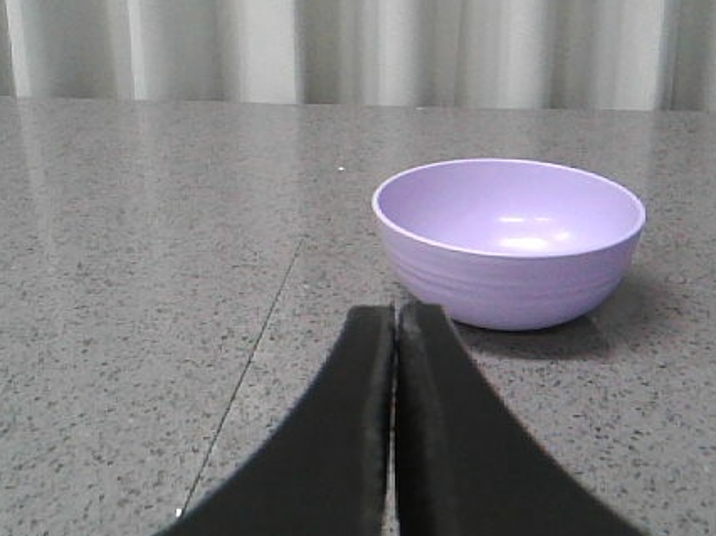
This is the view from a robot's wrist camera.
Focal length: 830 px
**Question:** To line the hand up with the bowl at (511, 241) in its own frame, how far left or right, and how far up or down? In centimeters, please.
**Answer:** Move the gripper 6.5 cm right and 13.8 cm down.

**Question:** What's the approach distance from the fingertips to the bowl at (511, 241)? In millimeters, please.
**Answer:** About 311 mm along the axis.

